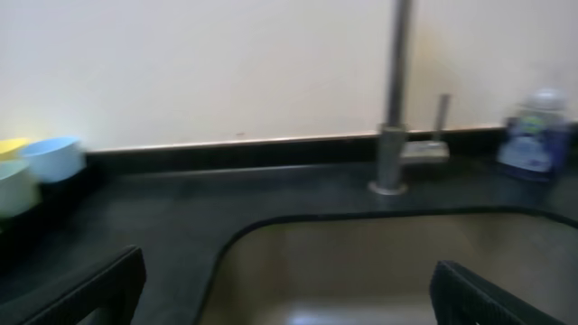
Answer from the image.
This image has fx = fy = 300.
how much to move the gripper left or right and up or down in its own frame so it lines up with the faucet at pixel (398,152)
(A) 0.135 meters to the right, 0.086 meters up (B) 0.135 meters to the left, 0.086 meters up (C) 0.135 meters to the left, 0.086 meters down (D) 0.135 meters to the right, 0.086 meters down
(D)

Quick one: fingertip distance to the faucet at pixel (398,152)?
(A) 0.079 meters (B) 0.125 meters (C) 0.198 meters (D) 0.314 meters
(D)

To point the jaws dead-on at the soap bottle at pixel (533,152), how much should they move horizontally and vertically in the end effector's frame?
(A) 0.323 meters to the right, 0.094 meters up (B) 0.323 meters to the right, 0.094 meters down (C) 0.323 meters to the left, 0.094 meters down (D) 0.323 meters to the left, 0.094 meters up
(B)

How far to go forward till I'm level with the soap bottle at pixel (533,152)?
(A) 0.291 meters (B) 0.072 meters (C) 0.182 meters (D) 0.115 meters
(A)

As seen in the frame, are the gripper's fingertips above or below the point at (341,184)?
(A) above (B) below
(B)

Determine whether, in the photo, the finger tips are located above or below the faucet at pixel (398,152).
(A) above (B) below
(B)

